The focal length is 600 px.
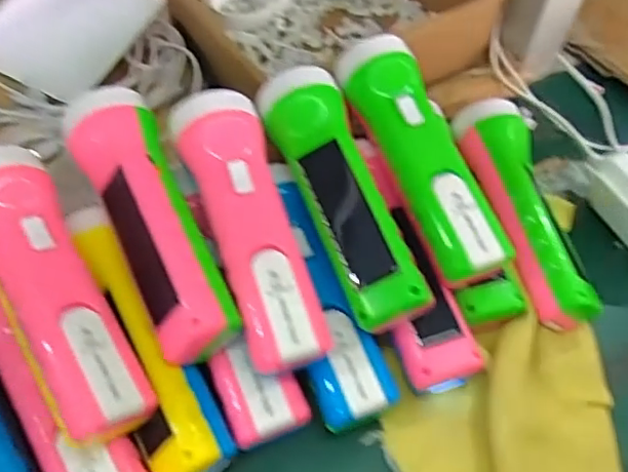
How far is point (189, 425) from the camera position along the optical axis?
11.63 inches

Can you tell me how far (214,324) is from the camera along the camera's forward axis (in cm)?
29.2

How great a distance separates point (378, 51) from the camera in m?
0.38

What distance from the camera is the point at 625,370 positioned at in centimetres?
38.7

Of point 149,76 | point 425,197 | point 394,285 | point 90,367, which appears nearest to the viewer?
point 90,367

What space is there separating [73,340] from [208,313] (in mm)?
64

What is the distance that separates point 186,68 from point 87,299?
231mm

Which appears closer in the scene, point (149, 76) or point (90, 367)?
point (90, 367)

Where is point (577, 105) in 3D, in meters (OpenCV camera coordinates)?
(0.217, -0.108, 0.495)

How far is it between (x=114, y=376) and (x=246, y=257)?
8.8 cm

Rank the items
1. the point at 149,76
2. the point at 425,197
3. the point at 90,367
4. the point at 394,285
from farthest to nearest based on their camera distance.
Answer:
the point at 149,76, the point at 425,197, the point at 394,285, the point at 90,367

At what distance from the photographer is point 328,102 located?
1.198ft

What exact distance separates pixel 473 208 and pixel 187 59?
10.02 inches

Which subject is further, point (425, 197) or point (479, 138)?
point (479, 138)

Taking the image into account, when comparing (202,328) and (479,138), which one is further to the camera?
(479,138)

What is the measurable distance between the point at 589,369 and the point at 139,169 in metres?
0.29

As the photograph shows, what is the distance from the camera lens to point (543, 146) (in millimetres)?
473

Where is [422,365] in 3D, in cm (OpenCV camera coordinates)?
(6.0, 7.2, 33.2)

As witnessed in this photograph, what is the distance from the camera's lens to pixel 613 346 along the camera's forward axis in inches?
15.48

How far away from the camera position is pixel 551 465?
32.2cm

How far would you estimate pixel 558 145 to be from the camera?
1.556 ft

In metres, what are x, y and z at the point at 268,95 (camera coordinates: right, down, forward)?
(-0.028, -0.085, 0.365)

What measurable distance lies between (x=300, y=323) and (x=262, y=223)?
0.06 m
